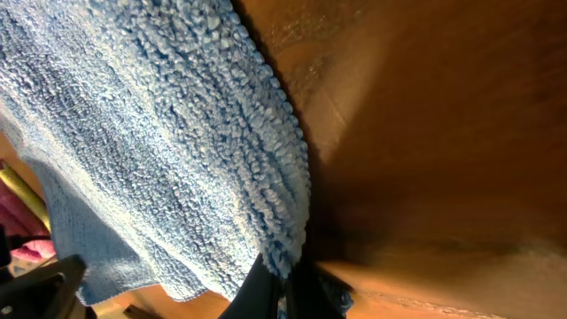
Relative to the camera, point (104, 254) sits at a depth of 0.220 metres.
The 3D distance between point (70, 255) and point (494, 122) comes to 0.299 metres.
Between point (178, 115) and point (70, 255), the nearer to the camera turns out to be point (178, 115).
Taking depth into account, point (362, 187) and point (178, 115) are 0.055 metres apart.
